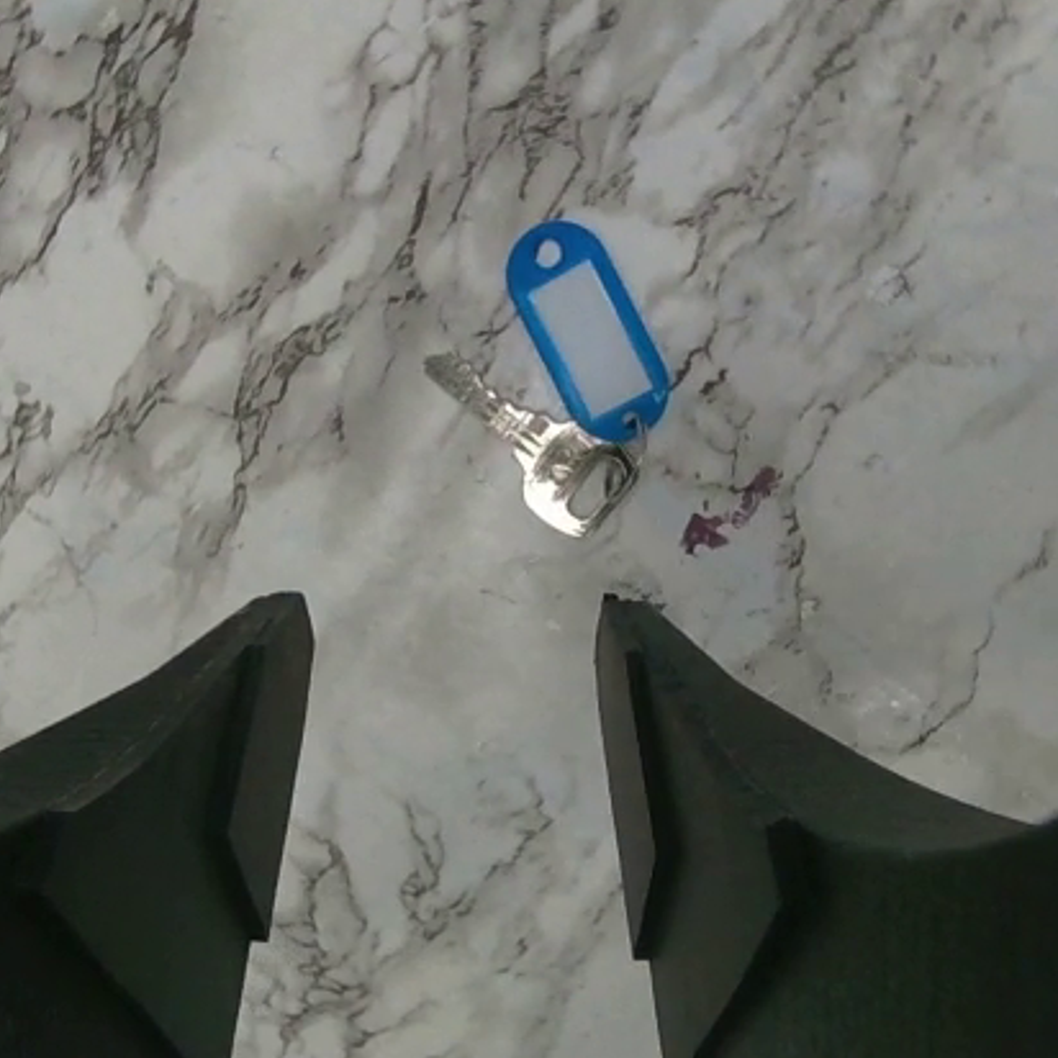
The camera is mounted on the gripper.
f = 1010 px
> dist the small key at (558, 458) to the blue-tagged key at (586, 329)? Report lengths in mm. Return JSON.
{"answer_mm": 28}
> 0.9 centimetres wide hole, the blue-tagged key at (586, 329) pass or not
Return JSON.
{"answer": false}
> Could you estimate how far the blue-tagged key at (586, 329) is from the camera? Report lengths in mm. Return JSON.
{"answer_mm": 212}
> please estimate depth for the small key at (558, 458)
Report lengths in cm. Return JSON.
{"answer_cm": 22.0}
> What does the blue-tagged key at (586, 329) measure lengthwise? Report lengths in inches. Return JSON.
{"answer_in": 1.9}
